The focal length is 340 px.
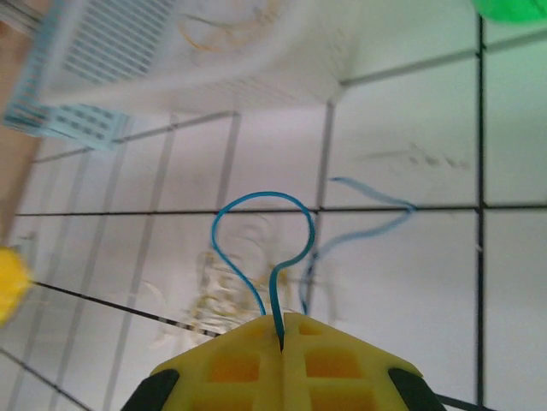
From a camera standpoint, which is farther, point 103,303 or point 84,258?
point 84,258

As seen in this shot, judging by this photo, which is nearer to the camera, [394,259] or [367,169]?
[394,259]

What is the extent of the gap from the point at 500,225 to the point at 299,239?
0.12 metres

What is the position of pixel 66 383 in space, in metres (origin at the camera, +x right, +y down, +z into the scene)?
(-0.226, 0.190, 0.365)

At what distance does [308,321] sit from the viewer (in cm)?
8.4

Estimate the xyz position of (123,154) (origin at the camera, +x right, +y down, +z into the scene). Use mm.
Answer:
(-191, -70, 430)

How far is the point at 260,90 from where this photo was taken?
22.9cm

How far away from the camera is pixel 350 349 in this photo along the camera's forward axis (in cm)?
7.0

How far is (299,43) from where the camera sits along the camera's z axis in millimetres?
158

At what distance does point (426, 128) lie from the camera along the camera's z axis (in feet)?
0.69

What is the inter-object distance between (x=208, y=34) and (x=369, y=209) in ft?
0.96

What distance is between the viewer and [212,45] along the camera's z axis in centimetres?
37.3

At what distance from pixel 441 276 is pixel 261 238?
0.13 m

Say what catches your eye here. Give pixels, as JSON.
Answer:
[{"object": "blue cable", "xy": [265, 195]}]

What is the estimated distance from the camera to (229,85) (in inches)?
8.81

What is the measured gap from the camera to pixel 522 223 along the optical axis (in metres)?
0.17

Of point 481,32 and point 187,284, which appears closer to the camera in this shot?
point 481,32

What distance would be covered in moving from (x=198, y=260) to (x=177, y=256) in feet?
0.10
